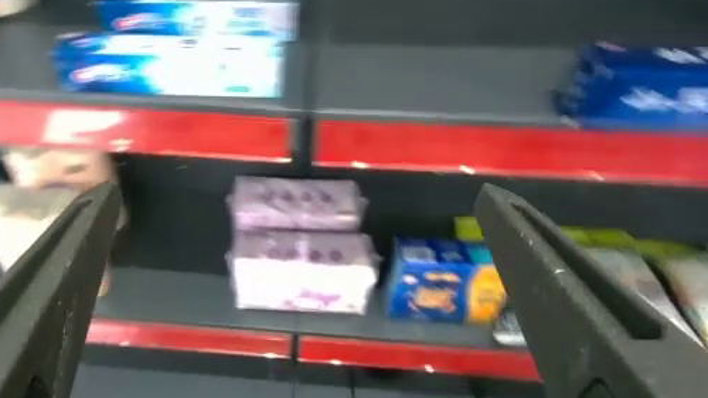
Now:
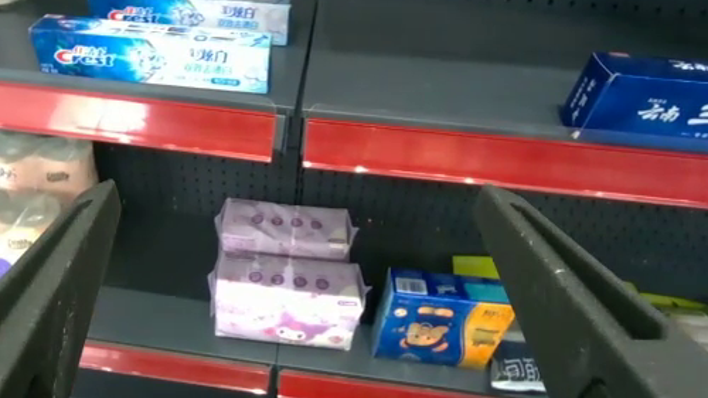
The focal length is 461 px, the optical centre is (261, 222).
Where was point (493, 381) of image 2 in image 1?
[496, 335]
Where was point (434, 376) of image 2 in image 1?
[441, 333]
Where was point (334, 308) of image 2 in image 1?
[348, 277]
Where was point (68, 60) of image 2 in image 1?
[87, 78]
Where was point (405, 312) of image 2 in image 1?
[414, 279]
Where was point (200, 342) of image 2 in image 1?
[222, 314]
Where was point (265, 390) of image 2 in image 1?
[284, 354]
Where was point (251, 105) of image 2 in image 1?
[262, 111]
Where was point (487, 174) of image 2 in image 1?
[487, 164]
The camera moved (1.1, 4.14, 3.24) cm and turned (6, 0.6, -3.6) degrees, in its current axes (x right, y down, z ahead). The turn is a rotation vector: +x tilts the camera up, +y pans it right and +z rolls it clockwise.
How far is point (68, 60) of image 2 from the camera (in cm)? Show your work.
Match in image 1: (87, 78)
Lens distortion: small
With the camera's turn undone = (87, 78) rotated by (-6, -0.6, 3.6) degrees = (94, 119)
Shift in y = 119 - 60 = 59 px
Pixels from centre = 119 - 222 = -103 px
Depth = (focal length * move down - pixels from centre * move ahead) / shift = (461 * 4.14 - (-103) * 3.24) / 59 = (1908.54 - (-333.72)) / 59 = 2242.26 / 59 = 38.0 cm
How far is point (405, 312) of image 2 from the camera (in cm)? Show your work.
Match in image 1: (414, 279)
Lens distortion: small
With the camera's turn undone = (414, 279) rotated by (-6, -0.6, 3.6) degrees = (406, 338)
Shift in y = 338 - 312 = 26 px
Pixels from centre = 338 - 222 = 116 px
Depth = (focal length * move down - pixels from centre * move ahead) / shift = (461 * 4.14 - 116 * 3.24) / 26 = (1908.54 - 375.84) / 26 = 1532.7 / 26 = 59.0 cm
